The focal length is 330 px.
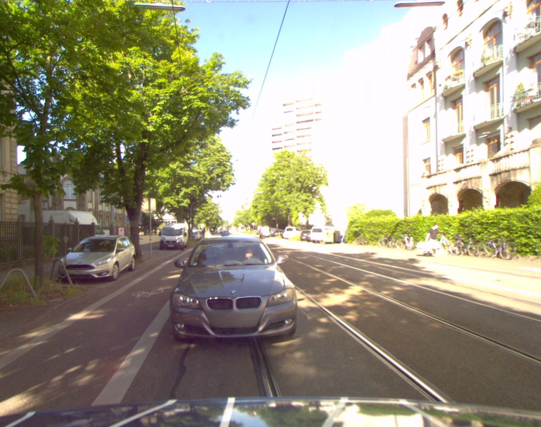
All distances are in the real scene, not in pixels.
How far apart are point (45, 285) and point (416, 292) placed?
9.71 m

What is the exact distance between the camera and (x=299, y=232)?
164ft

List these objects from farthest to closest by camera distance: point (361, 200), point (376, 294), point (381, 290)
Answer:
point (361, 200) > point (381, 290) > point (376, 294)

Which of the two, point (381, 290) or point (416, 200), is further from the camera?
point (416, 200)

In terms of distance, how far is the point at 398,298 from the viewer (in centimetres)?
802

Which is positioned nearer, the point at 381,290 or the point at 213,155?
the point at 381,290

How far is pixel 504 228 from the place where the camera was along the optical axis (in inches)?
580

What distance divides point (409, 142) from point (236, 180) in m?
21.1

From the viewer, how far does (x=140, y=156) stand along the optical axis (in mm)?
15298

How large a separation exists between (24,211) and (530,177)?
4207 centimetres

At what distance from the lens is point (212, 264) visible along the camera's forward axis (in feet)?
21.0

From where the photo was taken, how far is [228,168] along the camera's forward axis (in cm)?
4130

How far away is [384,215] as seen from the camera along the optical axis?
92.8 ft

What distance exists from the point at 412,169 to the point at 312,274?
2445 centimetres

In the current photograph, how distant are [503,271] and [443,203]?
16.6 m

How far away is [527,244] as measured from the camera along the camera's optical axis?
1372 cm

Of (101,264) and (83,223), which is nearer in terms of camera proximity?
(101,264)

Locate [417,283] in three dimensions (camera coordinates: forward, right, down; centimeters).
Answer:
(1011, 415, 205)

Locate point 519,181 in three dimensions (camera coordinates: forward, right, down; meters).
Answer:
(19.10, 12.69, -1.56)

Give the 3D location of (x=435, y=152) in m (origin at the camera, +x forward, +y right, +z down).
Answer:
(29.47, 13.24, -4.89)

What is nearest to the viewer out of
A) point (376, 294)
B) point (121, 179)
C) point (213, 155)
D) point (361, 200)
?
point (376, 294)

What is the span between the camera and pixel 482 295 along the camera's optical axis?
858cm

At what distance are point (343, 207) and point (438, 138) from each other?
24617mm
